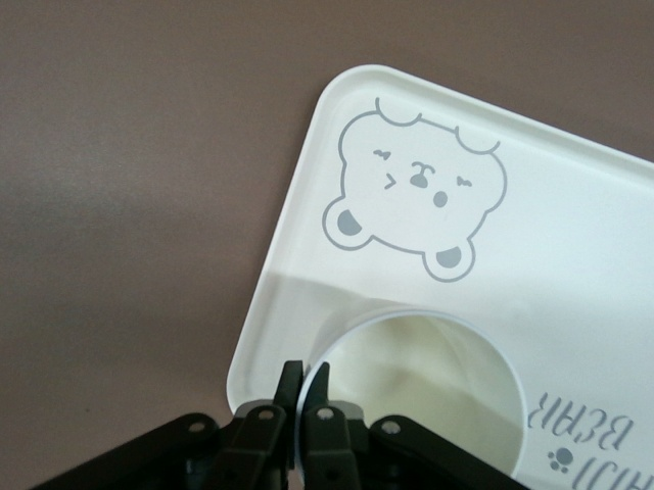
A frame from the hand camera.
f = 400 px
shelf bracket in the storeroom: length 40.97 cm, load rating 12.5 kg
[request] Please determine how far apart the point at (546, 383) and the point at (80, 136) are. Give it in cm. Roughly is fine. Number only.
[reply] 31
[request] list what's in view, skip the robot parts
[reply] A cup, a tray with a bear drawing, a tabletop
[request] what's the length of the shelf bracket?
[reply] 40.97 cm
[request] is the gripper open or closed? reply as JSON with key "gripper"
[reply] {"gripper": "closed"}
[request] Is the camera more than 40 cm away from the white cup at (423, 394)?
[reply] no
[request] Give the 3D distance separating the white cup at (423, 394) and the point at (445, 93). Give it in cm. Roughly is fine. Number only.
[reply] 16
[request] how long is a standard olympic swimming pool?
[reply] 50 metres
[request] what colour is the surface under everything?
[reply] Brown
